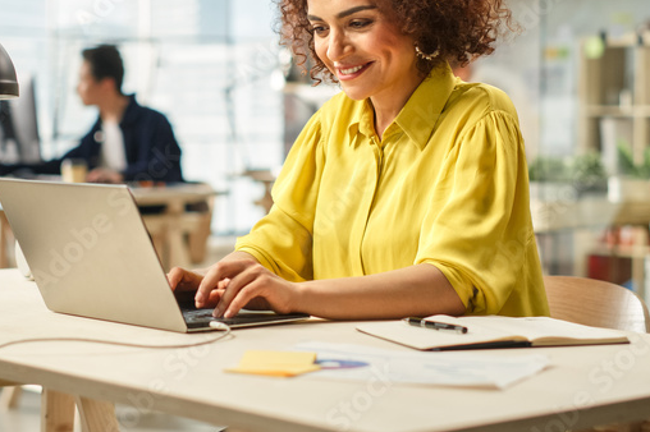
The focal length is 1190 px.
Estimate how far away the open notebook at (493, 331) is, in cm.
146.7
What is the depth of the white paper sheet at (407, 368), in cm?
128.1
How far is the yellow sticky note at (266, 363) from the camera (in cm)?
128.4
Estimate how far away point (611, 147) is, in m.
4.180
